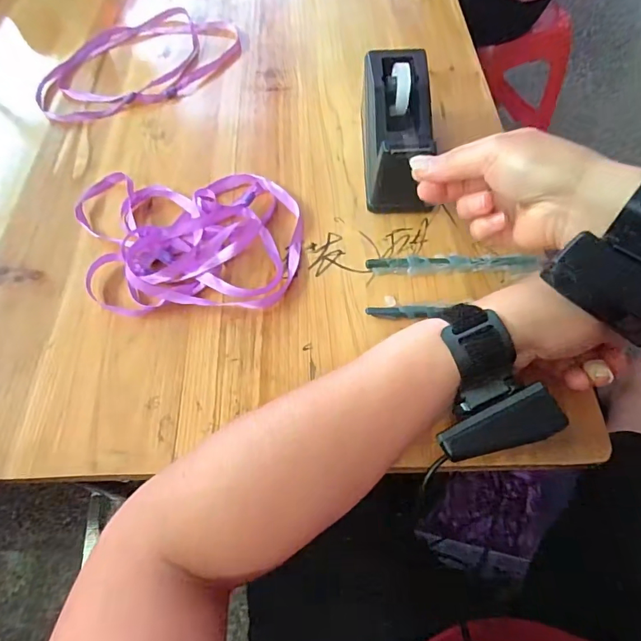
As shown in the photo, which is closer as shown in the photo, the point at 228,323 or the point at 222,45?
the point at 228,323

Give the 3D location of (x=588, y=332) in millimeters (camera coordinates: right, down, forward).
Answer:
(159, 7, 260)

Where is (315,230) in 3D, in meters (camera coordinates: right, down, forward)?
(-0.005, -0.081, 0.397)

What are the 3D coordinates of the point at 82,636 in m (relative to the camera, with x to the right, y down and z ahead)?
(-0.107, 0.142, 0.198)

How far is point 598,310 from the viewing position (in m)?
0.246

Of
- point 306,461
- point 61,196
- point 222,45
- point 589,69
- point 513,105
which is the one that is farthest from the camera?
point 589,69

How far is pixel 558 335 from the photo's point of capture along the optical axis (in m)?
0.259

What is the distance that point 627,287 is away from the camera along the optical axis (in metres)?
0.241

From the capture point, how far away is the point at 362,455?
9.87 inches

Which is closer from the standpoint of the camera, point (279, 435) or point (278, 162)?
point (279, 435)

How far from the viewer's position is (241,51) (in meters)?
0.545

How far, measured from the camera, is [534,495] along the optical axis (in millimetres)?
806

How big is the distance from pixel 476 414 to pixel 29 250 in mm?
402

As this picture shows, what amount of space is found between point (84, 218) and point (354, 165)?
10.33 inches

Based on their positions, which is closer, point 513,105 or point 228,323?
point 228,323

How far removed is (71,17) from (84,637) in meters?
0.758

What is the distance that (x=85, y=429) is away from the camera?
0.315 meters

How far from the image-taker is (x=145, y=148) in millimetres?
466

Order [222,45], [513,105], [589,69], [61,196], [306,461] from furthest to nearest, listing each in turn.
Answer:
1. [589,69]
2. [513,105]
3. [222,45]
4. [61,196]
5. [306,461]

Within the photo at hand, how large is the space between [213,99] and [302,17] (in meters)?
0.200

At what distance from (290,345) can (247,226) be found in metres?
0.118

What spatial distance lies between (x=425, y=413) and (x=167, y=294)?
220 mm

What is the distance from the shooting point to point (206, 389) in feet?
1.070
